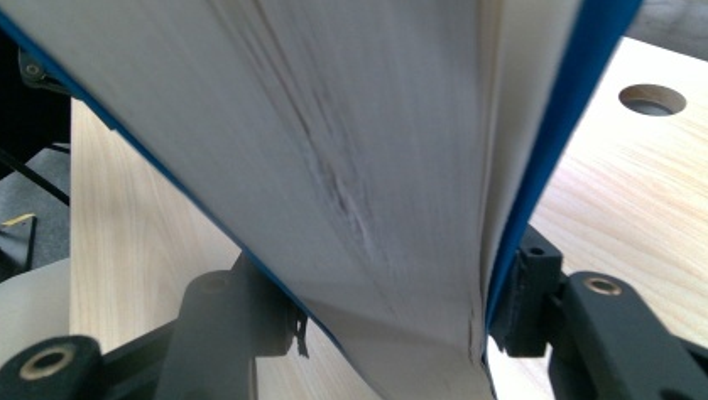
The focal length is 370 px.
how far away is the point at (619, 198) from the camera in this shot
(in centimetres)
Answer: 26.7
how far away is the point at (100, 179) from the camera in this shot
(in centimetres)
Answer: 39.1
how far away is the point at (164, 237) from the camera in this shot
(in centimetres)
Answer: 31.9
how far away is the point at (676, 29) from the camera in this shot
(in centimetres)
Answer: 140.4
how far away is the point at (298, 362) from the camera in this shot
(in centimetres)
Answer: 23.0
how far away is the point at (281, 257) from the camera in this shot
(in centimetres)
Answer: 6.9
